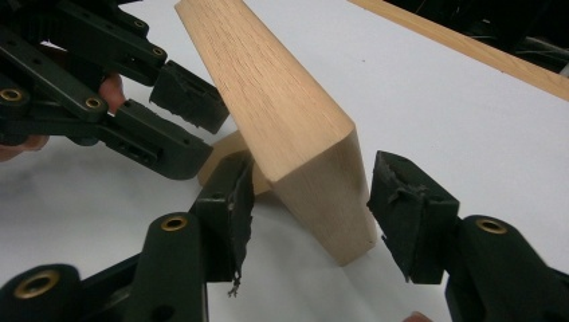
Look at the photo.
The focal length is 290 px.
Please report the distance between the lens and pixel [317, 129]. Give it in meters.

0.066

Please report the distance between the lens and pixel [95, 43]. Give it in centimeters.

14.0

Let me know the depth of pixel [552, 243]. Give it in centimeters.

18.8

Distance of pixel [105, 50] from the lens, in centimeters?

14.2

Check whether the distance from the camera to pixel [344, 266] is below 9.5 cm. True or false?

False.

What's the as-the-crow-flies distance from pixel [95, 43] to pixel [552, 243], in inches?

11.5

